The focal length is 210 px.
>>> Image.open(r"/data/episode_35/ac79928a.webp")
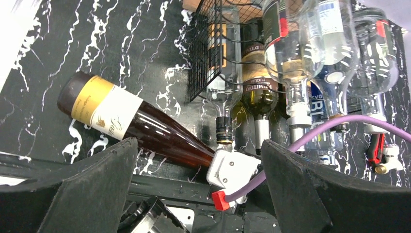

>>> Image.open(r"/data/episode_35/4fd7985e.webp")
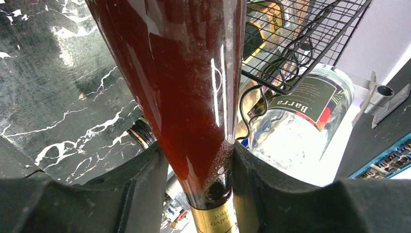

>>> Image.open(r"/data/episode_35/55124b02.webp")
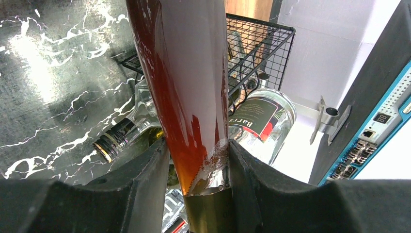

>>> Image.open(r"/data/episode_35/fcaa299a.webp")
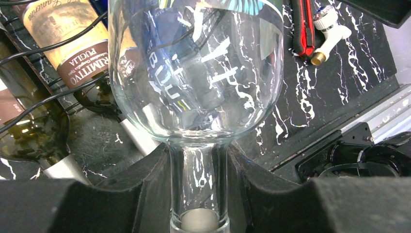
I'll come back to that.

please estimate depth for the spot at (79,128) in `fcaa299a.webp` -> about 27.9 cm
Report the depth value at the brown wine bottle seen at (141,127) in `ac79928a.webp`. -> about 30.2 cm
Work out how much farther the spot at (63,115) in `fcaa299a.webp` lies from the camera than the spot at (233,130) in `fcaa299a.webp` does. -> about 13.0 cm
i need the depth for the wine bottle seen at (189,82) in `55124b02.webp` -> about 10.1 cm
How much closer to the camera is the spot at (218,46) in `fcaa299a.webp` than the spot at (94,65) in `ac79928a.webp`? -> 29.5 cm
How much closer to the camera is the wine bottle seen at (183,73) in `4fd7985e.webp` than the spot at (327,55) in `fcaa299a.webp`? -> 31.3 cm
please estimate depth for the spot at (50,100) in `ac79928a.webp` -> about 34.2 cm
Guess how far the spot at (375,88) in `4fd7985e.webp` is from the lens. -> about 39.8 cm
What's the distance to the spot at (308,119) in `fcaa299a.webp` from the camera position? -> about 39.8 cm
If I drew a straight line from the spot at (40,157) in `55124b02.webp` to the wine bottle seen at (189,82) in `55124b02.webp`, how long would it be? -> about 23.0 cm
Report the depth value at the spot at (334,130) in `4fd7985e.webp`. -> about 26.4 cm
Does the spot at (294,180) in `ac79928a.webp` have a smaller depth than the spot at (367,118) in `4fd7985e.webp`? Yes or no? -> yes
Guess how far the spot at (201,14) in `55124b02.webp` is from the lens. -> about 8.9 cm
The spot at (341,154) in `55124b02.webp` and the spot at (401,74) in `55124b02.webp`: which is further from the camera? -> the spot at (341,154) in `55124b02.webp`
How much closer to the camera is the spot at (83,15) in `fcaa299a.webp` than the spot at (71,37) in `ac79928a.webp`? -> 16.4 cm
